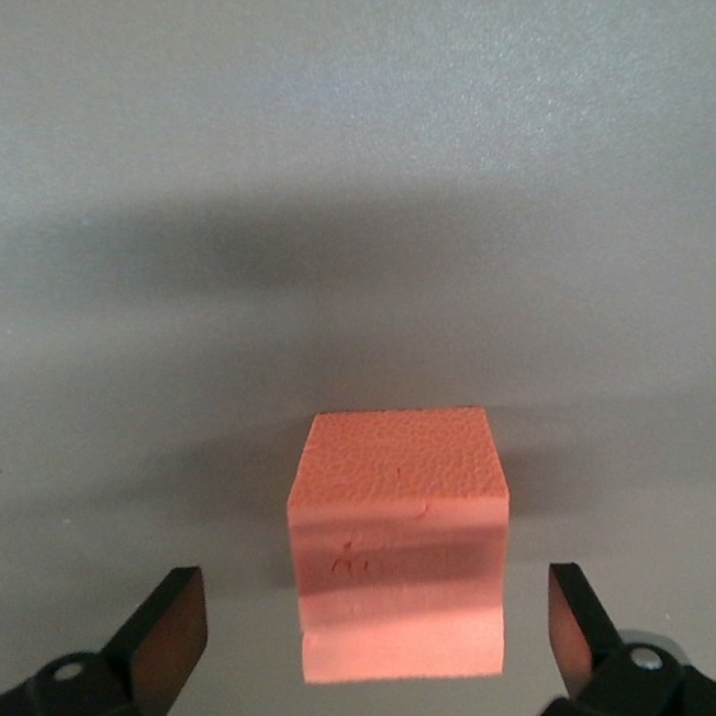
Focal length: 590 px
For a straight-on approach to the red-pink block, shift the end effector 0.006 meters to the right and 0.028 meters up.
